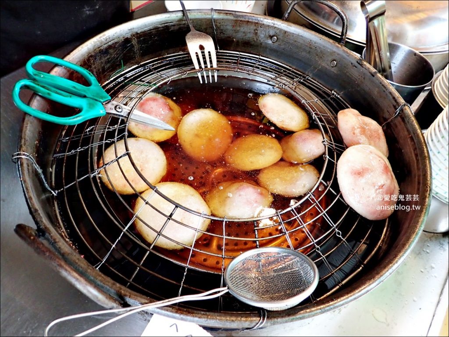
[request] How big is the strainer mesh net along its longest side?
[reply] 9 centimetres
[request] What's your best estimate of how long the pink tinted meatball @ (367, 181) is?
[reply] 9 centimetres
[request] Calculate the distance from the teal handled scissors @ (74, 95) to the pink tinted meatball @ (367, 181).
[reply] 36 centimetres
